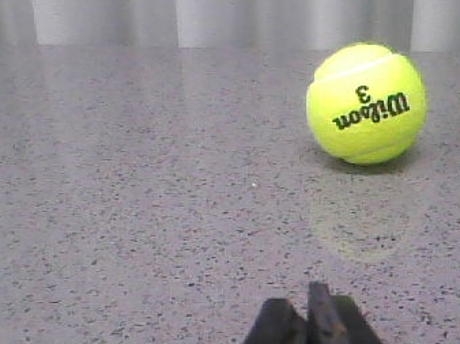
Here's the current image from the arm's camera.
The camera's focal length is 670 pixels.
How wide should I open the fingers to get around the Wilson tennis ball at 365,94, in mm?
Just about 66 millimetres.
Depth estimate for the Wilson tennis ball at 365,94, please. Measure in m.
The camera is 0.352 metres from the Wilson tennis ball at 365,94.
